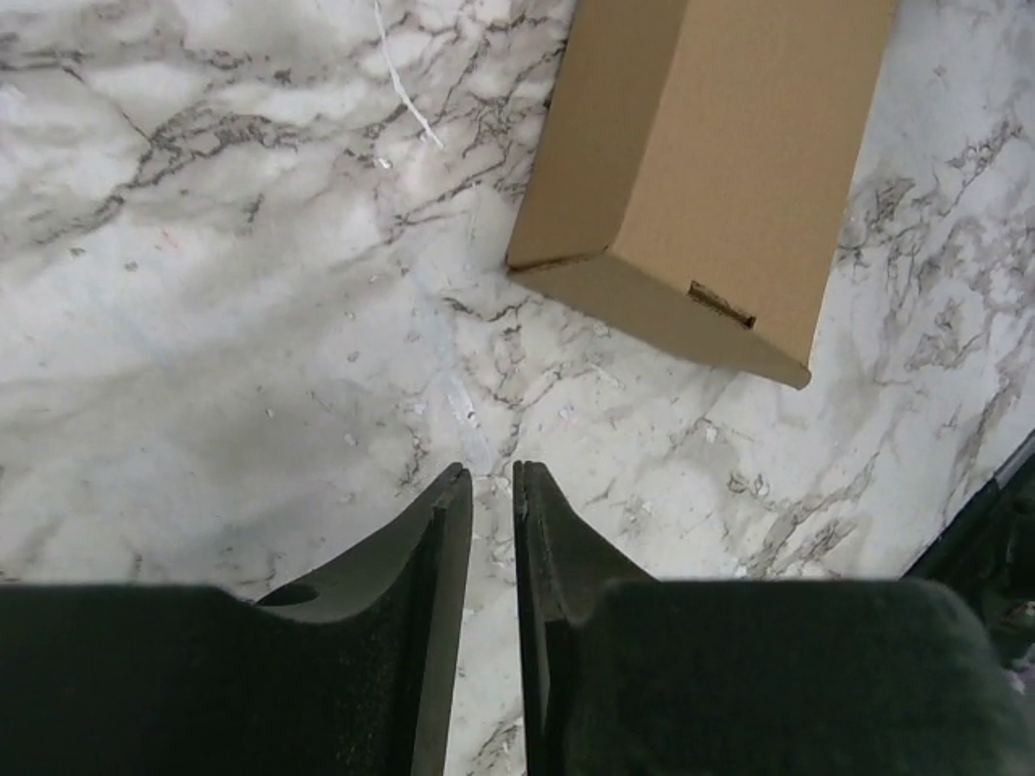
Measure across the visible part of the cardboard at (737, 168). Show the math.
Actual size ≈ 10.4 cm
Endpoints: (545, 125), (846, 193)
Size in pixels = √((846 - 545)² + (193 - 125)²) = 309 px
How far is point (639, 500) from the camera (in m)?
0.246
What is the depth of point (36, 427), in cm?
14.3
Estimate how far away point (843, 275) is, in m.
0.310
